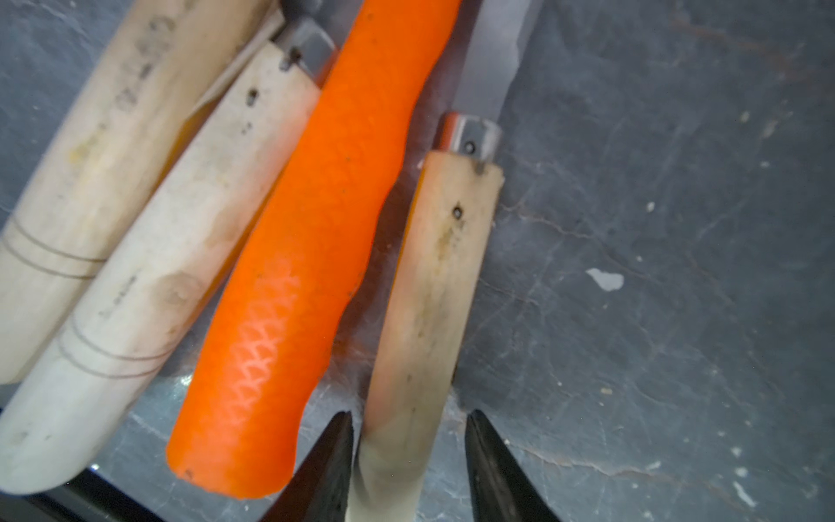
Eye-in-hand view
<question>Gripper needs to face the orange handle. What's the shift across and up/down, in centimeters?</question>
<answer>Left: 2 cm / up: 6 cm.</answer>
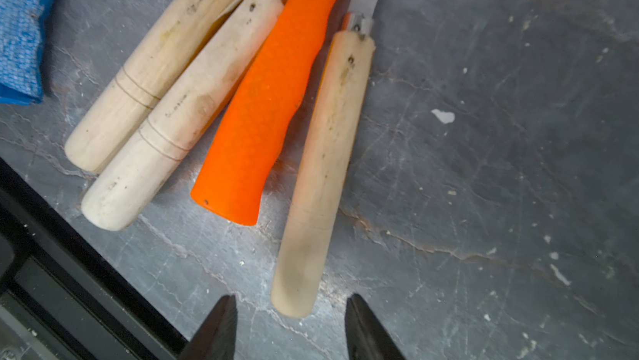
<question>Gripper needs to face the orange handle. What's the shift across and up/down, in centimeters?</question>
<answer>Left: 2 cm / up: 5 cm.</answer>
